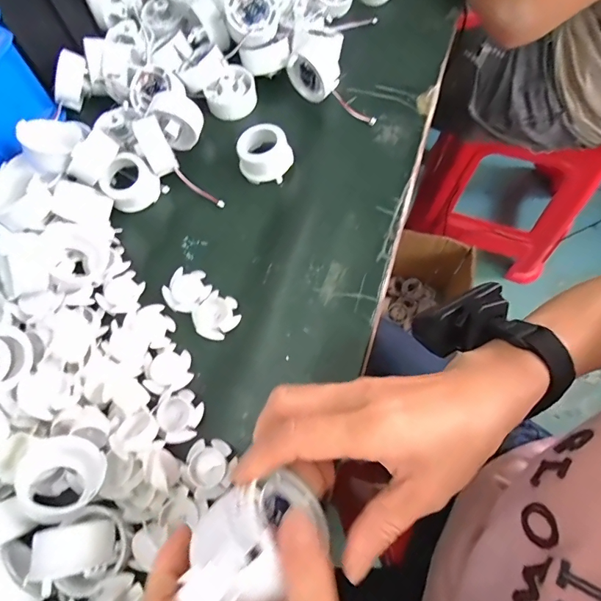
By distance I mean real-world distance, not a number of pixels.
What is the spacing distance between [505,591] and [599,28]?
0.724m

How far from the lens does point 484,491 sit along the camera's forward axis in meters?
0.403

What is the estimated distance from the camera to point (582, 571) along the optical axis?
0.195 metres

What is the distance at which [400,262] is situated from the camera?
40.75 inches

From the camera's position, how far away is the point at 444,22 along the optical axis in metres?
0.489

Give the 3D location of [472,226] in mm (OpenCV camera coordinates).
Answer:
(421, -180, 1007)

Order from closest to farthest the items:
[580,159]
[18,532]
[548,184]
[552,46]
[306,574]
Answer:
1. [306,574]
2. [18,532]
3. [552,46]
4. [580,159]
5. [548,184]

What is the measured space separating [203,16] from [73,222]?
0.269 m

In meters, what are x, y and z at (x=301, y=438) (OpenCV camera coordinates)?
(0.001, 0.067, 0.200)

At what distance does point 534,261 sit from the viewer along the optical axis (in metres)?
1.043

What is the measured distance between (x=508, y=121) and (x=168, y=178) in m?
0.597

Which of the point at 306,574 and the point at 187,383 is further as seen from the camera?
the point at 187,383

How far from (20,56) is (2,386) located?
1.044 feet

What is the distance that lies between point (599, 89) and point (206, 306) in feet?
2.200

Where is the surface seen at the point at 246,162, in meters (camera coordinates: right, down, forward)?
(-0.053, -0.135, 0.403)

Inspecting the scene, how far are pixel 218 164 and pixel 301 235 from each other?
0.426 feet

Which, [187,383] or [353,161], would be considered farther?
[353,161]

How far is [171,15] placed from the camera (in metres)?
0.500

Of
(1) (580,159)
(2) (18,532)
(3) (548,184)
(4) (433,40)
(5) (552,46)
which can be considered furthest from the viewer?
(3) (548,184)

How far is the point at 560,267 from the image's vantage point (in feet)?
3.543

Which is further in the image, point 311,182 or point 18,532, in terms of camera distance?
point 311,182

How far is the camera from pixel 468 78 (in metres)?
0.711

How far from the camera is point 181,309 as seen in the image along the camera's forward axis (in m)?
0.369
